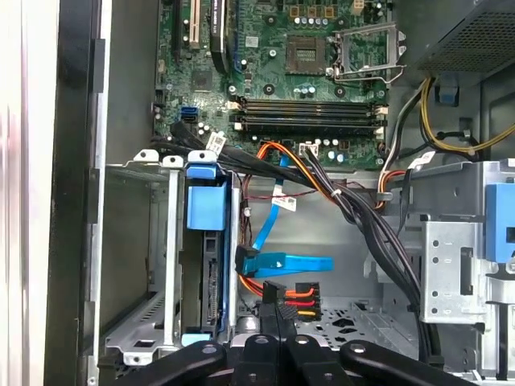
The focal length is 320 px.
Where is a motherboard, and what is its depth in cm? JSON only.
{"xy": [298, 72], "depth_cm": 33.2}
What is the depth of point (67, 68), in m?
0.177
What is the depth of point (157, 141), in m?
0.316
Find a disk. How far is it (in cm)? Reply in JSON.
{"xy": [211, 274], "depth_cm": 19.7}
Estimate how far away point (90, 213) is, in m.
0.180
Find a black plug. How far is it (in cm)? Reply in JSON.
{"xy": [273, 292], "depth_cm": 17.1}
